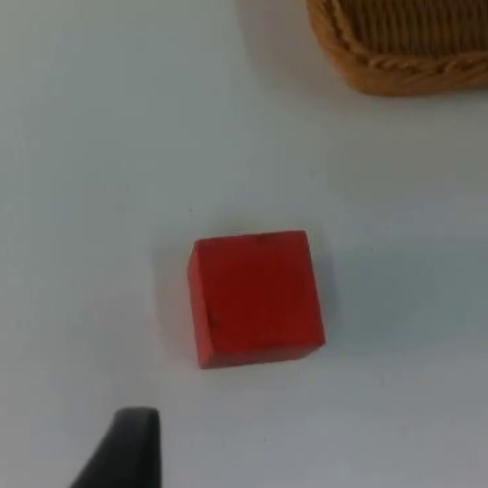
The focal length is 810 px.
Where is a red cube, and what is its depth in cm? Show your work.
Position in the image: (254, 294)
Opposite edges: (193, 305), (316, 291)
Size in the image = sqrt((316 - 193)^2 + (305 - 291)^2) = 124 px
Physical size ≈ 5.4 cm
Depth = focal length * physical size / size in the image = 810 * 5.4 / 124 = 35.3 cm
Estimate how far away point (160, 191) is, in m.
0.401
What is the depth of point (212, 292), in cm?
33.6
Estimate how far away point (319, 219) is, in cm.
40.2
